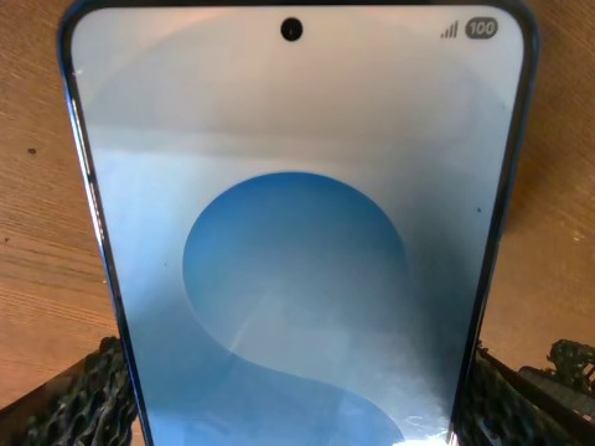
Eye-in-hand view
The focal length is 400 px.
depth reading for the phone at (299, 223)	74 millimeters.
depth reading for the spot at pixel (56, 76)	201 millimeters.
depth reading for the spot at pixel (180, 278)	80 millimeters.
